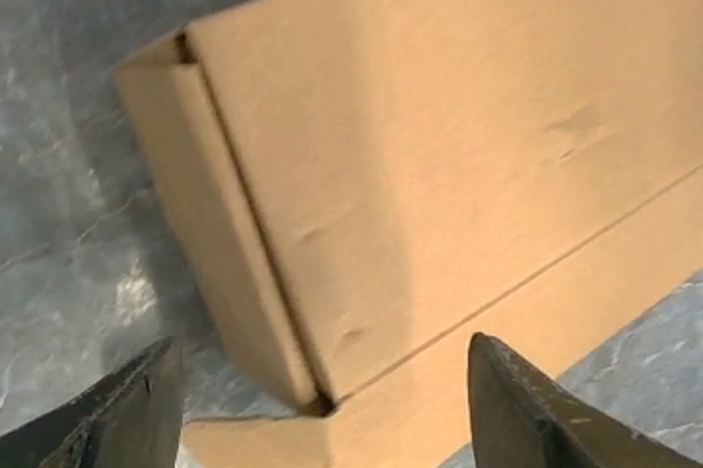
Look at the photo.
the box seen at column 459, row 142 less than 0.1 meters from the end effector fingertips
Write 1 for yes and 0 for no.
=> 1
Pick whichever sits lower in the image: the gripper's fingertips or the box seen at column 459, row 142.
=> the gripper's fingertips
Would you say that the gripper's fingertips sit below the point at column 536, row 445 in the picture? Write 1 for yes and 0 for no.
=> 0
